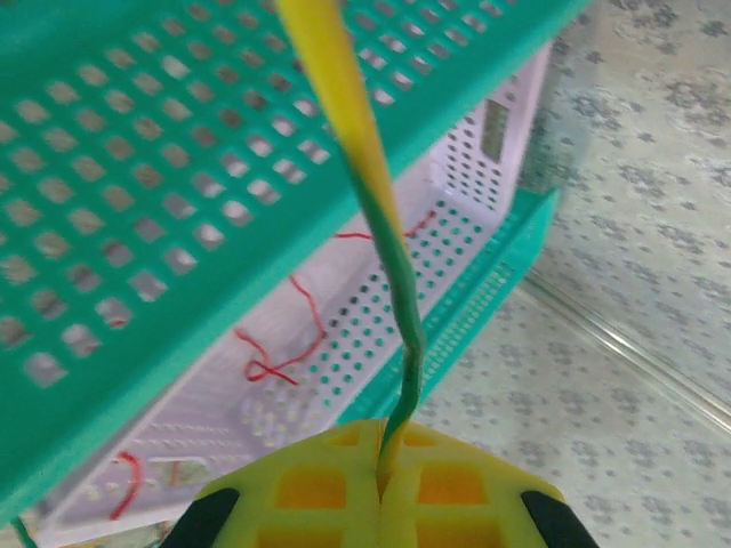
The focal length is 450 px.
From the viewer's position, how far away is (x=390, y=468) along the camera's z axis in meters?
0.069

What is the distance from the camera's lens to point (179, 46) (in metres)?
0.160

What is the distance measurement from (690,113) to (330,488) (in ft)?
1.301

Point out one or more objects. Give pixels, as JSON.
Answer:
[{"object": "yellow-green cable", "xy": [394, 285]}]

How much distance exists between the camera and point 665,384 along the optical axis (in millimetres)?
754

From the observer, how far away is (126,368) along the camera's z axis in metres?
0.117

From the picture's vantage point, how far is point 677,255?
1.608 feet

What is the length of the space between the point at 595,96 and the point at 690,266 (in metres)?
0.239

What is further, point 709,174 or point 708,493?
point 708,493

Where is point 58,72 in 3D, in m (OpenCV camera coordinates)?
(-0.103, -0.067, 0.146)

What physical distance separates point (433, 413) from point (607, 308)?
14.01 inches

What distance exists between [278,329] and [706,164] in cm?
38.3

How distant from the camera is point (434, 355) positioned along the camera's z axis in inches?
25.98

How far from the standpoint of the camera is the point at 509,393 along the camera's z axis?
81.9 centimetres

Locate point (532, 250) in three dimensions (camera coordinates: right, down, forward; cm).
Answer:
(23.0, -3.4, 63.7)

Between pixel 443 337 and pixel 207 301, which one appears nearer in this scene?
pixel 207 301

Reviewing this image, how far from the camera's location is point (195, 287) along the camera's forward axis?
129mm

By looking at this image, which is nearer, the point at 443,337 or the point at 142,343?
the point at 142,343
